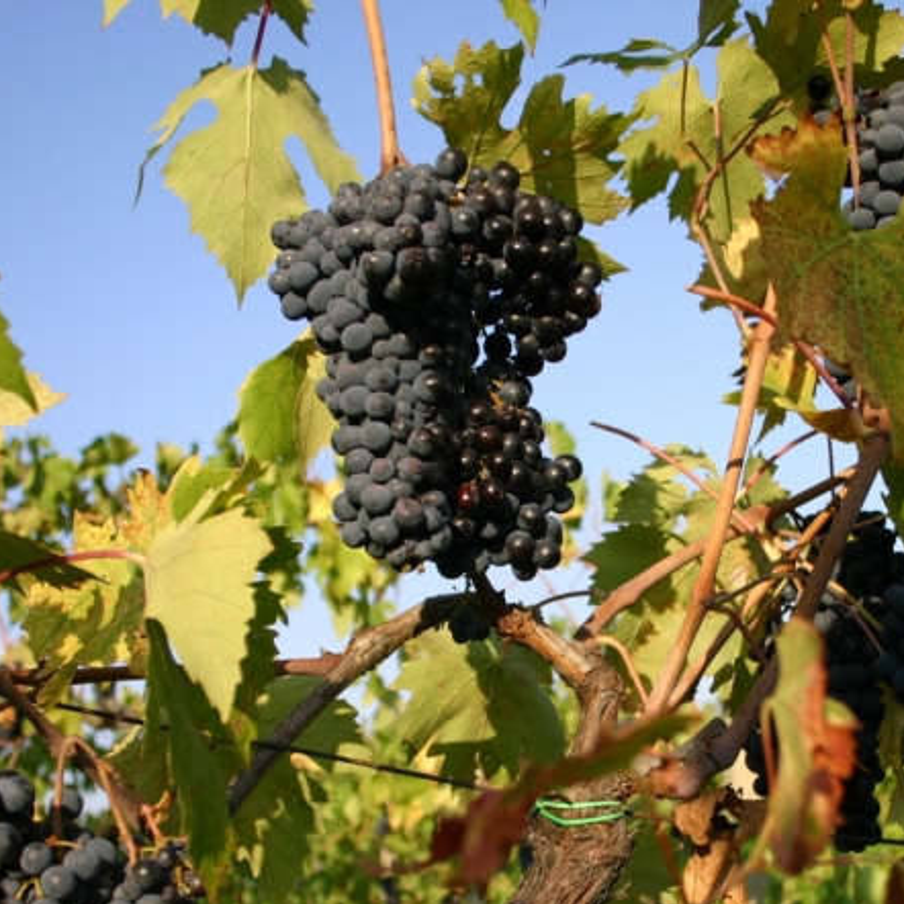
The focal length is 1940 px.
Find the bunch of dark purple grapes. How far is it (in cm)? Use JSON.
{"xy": [440, 358], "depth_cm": 84.0}
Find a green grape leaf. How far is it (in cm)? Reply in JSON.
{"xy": [886, 287], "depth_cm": 81.7}
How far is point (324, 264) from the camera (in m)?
0.839
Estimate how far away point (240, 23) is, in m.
0.954
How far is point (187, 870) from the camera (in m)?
0.782
